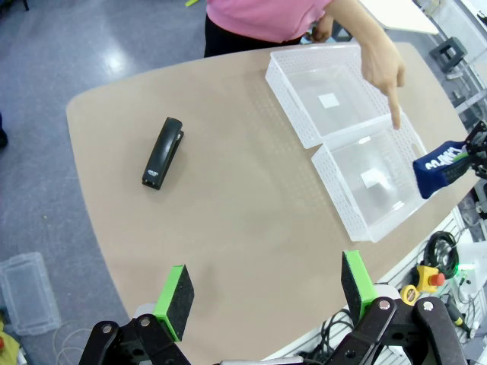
What's the overall length of the stapler?
12.0 cm.
Camera distance of the stapler?
43.1 cm.
